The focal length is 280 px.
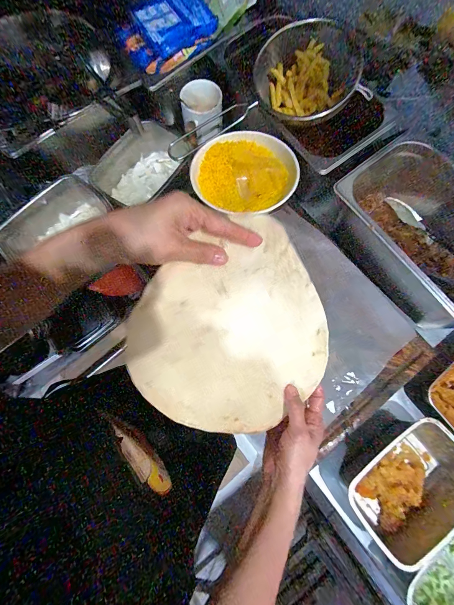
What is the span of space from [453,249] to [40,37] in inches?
34.50

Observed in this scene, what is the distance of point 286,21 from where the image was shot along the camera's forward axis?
49.4 centimetres

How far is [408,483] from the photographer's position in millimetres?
461

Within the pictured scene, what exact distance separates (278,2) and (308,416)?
0.675 metres

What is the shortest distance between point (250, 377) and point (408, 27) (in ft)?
1.819

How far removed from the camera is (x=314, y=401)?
380 mm

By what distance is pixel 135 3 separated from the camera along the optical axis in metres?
0.548

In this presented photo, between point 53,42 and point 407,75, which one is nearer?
point 407,75

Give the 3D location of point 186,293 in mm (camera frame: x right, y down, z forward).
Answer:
(-38, -8, 267)

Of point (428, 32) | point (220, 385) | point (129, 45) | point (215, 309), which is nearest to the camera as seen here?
point (215, 309)

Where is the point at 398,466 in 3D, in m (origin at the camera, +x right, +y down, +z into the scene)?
(0.285, 0.271, 0.473)

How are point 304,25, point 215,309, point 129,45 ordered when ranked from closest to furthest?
point 215,309, point 304,25, point 129,45

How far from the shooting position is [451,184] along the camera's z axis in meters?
0.495

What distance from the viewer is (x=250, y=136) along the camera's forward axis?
0.485 metres

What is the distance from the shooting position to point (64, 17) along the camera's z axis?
1.726 ft

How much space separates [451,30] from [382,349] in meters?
0.483

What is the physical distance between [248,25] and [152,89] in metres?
0.210

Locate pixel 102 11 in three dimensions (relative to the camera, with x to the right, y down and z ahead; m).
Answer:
(-0.237, -0.557, 0.545)

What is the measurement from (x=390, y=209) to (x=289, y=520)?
0.552 metres

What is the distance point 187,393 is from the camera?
1.111 ft

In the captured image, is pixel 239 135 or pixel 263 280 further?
pixel 239 135

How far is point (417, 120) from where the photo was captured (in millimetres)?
477

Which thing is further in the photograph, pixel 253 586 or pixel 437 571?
pixel 437 571
